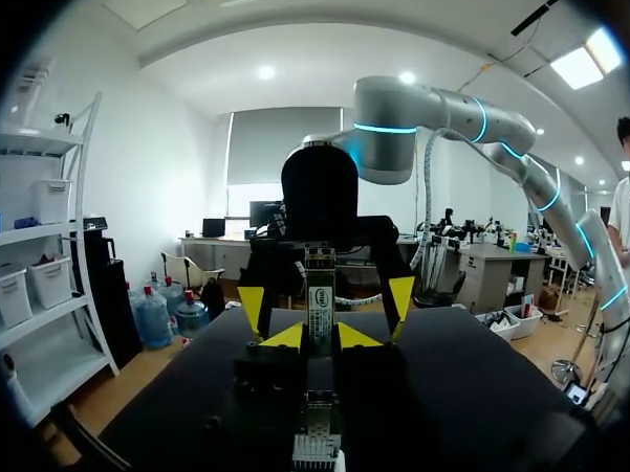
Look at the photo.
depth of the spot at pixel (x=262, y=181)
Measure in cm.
294.3

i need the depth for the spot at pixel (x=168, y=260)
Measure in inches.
70.7

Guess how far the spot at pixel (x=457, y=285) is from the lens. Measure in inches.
48.2

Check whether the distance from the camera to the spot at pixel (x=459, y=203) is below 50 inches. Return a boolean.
false

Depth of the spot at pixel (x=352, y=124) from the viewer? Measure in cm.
275.2

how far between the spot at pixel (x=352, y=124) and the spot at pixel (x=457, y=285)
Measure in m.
2.464

